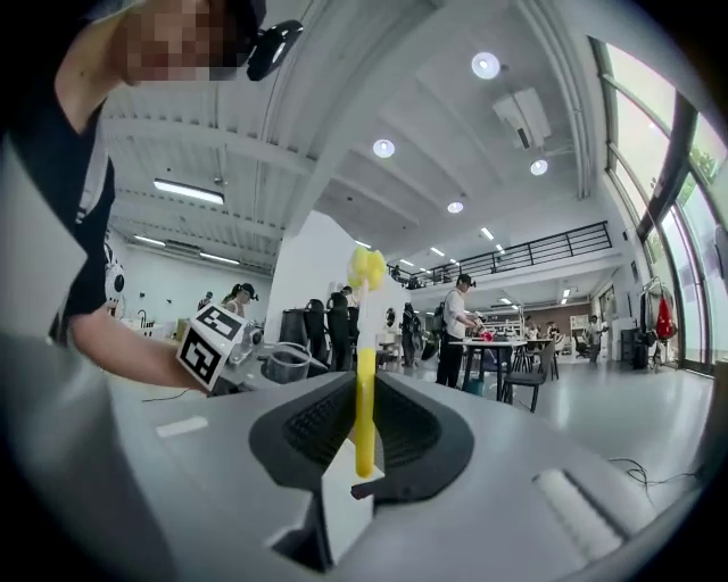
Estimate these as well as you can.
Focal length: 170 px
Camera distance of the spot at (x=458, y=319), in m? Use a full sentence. The z-distance from the camera to the spot at (x=458, y=319) is 1.99 m.
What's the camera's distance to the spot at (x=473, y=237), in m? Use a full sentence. In this image, the depth of the spot at (x=473, y=237) is roughly 6.16 m.
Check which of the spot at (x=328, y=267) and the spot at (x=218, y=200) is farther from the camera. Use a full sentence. Seen from the camera, of the spot at (x=328, y=267) and the spot at (x=218, y=200) the further one is the spot at (x=328, y=267).
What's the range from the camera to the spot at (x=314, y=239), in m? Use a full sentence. Measured from the camera, the spot at (x=314, y=239) is 3.54 m away.
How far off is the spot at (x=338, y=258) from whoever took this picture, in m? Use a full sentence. The photo places the spot at (x=338, y=258) at a depth of 4.13 m.
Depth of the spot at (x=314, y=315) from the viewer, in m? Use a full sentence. The spot at (x=314, y=315) lies at roughly 1.94 m from the camera.
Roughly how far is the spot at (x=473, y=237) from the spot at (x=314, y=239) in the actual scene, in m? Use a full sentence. The distance of the spot at (x=473, y=237) from the spot at (x=314, y=239) is about 6.14 m.
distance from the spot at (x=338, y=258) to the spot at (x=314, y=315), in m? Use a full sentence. The segment joining the spot at (x=338, y=258) and the spot at (x=314, y=315) has a length of 2.43 m.
